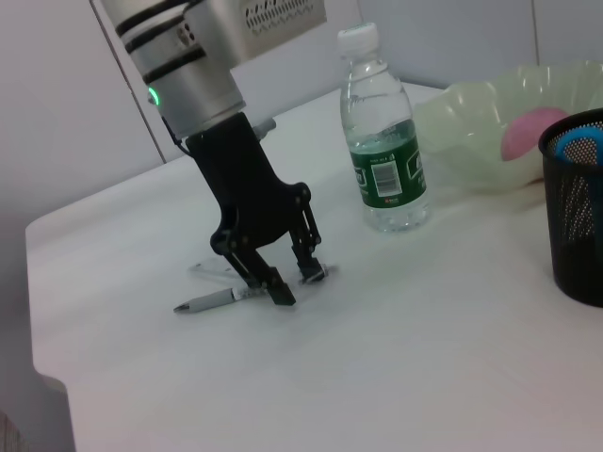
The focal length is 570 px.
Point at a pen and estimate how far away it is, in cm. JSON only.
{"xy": [212, 300], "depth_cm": 49.3}
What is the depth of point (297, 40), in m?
0.933
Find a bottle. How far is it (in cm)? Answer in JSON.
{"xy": [385, 141], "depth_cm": 47.4}
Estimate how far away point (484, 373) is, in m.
0.349
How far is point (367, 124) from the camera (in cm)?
47.2
